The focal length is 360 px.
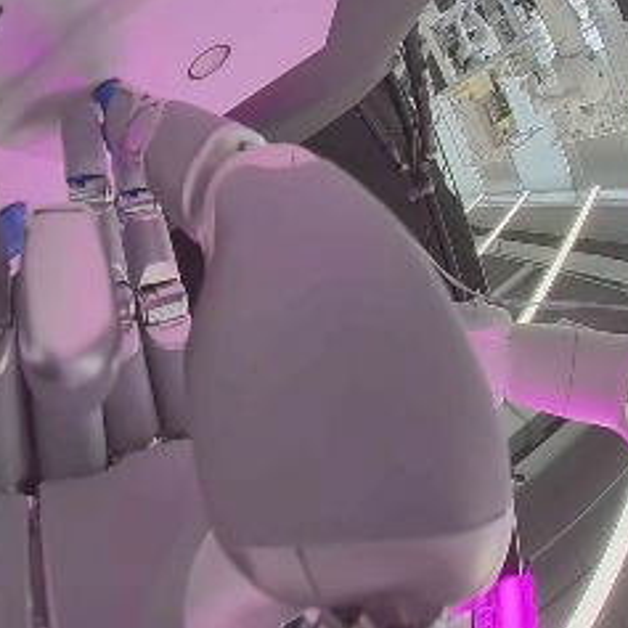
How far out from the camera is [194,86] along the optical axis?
151 millimetres

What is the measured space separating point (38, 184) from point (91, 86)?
0.06 meters

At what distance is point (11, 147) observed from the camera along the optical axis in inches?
3.67

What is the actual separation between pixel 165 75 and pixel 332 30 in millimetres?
138

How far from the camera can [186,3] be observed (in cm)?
9.5

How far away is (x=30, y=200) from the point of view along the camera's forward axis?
13.3 centimetres

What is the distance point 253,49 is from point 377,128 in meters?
0.56

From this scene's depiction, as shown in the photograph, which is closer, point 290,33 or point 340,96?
point 290,33

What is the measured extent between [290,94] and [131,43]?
0.712ft

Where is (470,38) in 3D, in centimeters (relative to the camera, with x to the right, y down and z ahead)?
(153.0, -186.6, 273.2)

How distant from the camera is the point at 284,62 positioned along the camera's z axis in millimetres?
210

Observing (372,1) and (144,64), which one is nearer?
(144,64)

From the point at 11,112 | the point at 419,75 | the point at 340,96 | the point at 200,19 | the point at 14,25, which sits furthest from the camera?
the point at 419,75

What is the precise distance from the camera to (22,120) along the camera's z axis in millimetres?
86

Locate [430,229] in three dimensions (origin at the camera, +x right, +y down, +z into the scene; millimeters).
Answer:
(237, -127, 705)

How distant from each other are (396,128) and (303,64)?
20.20 inches

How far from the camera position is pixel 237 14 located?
0.12 meters

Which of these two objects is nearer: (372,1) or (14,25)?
(14,25)

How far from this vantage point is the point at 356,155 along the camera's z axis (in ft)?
2.19

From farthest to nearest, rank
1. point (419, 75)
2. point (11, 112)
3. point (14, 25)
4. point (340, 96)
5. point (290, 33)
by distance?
1. point (419, 75)
2. point (340, 96)
3. point (290, 33)
4. point (11, 112)
5. point (14, 25)

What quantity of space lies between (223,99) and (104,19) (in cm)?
12.7

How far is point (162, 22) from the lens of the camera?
0.09m

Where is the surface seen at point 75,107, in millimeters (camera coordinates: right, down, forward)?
(-85, -58, 99)
